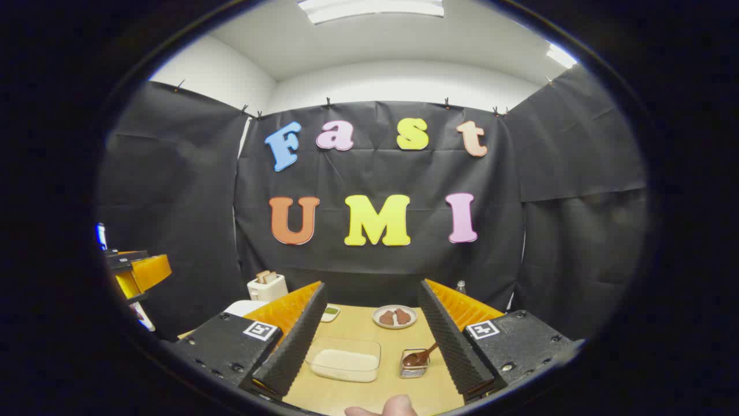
What is the true 3D distance from the wooden bench at (358, 324) to the plate at (395, 316) in inches?
~6.9 inches

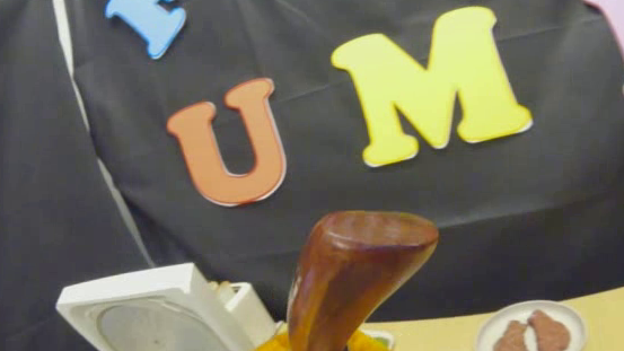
What is the true 3D distance from the spot at pixel (462, 32) to the wooden spoon at (346, 283) in inches?
~28.6 inches

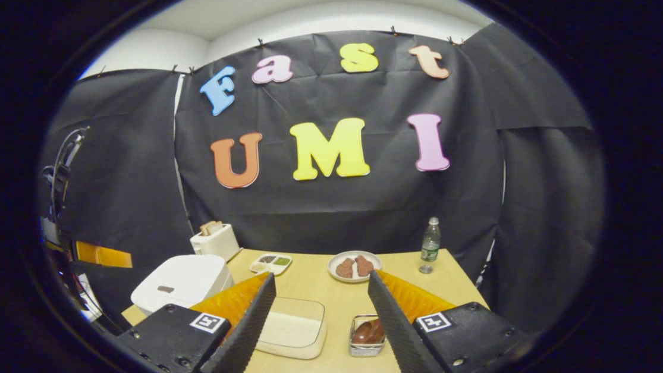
What is the true 3D distance from the cooker at (182, 283) to the holder at (367, 339) in inches?
~17.3 inches

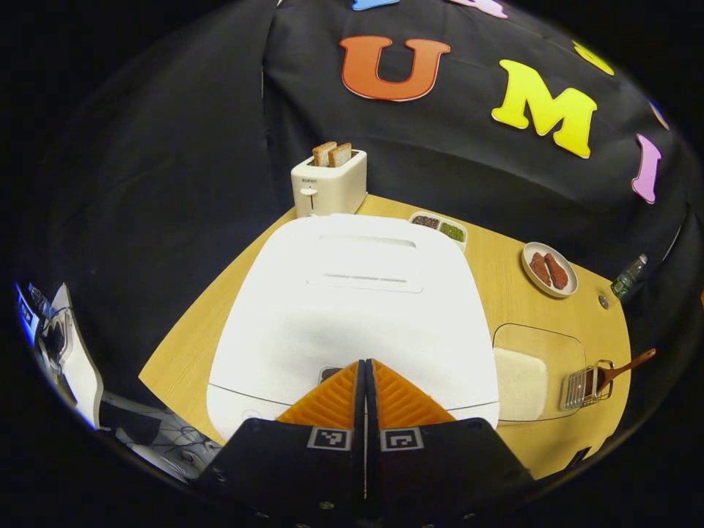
What is the true 3D distance from the spot at pixel (245, 357) to the rice cooker at (353, 308) in inches?
~3.9 inches

